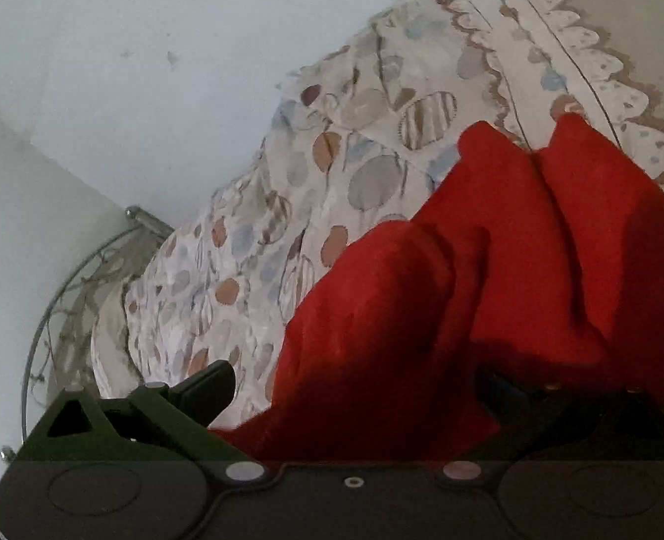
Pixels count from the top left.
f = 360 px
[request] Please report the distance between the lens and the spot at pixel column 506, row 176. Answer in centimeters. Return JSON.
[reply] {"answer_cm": 16.4}
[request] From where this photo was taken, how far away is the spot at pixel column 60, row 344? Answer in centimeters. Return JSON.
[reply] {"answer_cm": 133.9}
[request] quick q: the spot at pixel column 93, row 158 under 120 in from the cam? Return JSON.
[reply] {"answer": true}
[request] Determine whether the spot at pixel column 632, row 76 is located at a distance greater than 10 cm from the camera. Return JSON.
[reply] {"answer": true}
